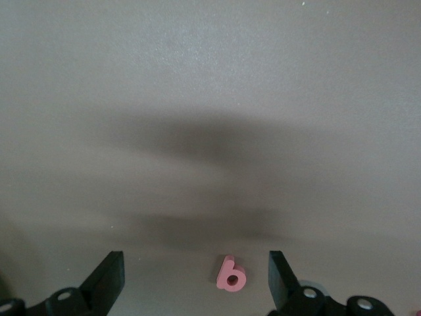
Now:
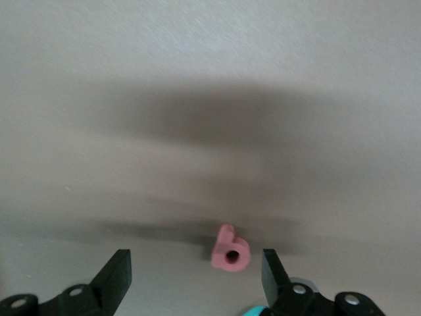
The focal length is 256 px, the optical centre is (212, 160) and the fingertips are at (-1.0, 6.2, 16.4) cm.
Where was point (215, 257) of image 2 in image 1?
[218, 281]
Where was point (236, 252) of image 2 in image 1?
[235, 276]
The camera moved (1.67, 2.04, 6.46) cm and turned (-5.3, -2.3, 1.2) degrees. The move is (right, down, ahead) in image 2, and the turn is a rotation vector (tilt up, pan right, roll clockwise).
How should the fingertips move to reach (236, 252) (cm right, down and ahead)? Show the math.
Match in image 1: (235, 276)
Lens distortion: small, but the parallax is too slight for a reliable depth
Estimated depth ≈ 18.8 cm
Right of the camera = (x - centre x) * depth / focal length = (236 - 212) * 18.8 / 256 = 1.8 cm
Down from the camera = (y - centre y) * depth / focal length = (252 - 160) * 18.8 / 256 = 6.8 cm
Offset = (right, down, depth) - fingertips = (1.8, 6.8, 18.8) - (-1.0, 6.2, 16.4) = (2.8, 0.6, 2.4) cm
If I closed now, would that point be between the fingertips? no
